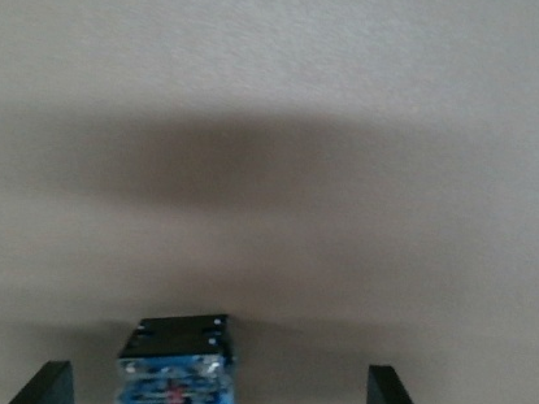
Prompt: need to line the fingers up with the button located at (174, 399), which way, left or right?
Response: The answer is left.

